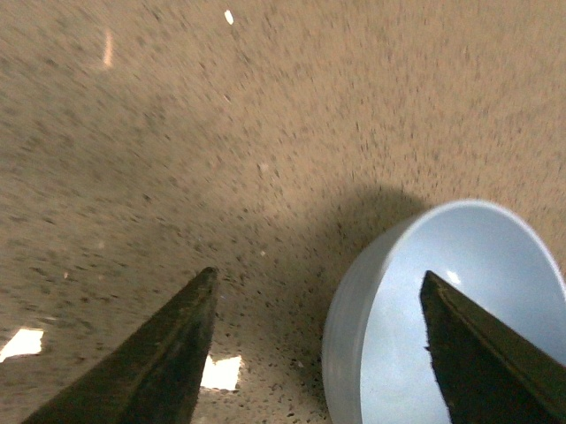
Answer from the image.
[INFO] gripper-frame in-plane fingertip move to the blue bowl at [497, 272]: 0.103 m to the right; 0.051 m down
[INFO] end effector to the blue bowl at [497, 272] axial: 0.067 m
